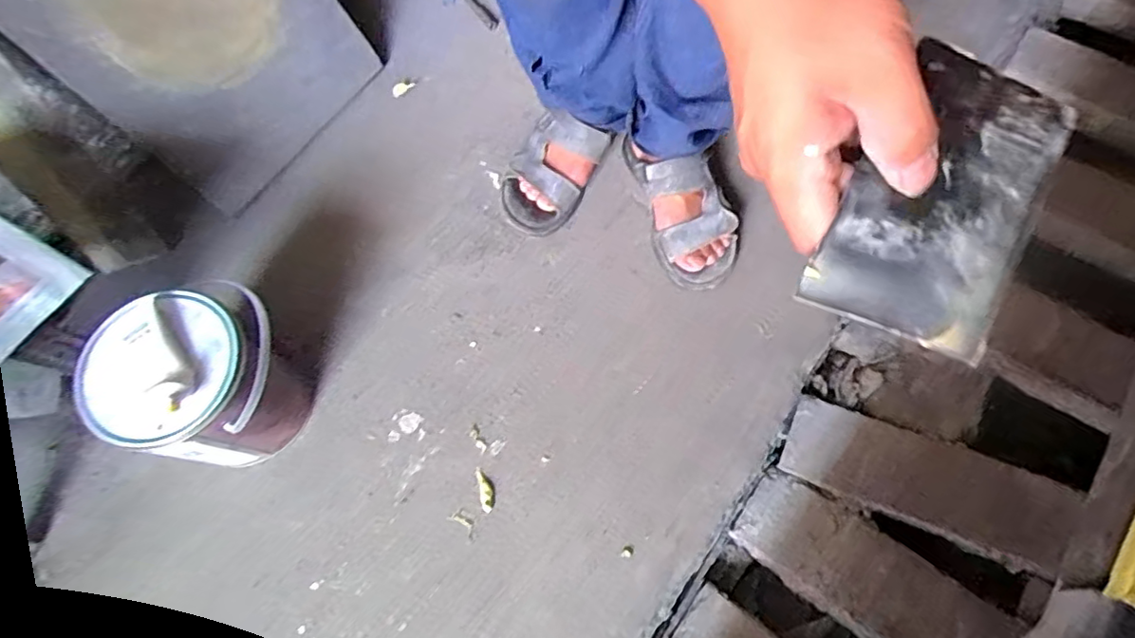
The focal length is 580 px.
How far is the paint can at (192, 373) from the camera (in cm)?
62.0
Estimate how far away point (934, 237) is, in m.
0.235
